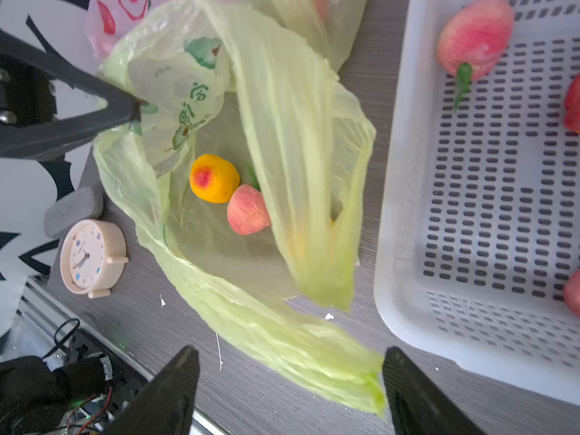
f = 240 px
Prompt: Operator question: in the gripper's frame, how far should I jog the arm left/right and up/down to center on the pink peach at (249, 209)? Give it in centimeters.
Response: left by 5.9, down by 3.0

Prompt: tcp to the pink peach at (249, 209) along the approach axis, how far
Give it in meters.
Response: 0.198

